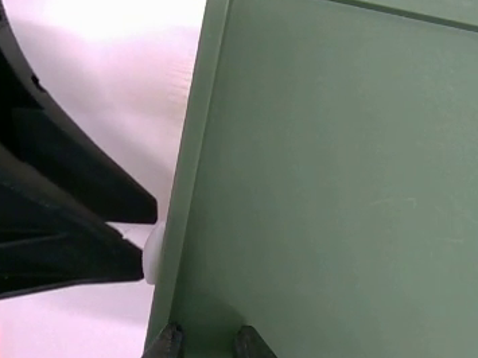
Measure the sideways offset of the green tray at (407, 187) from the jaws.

Right: 5 centimeters.

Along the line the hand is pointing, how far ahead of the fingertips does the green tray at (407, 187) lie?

Around 2 centimeters.

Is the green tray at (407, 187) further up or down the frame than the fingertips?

Up.

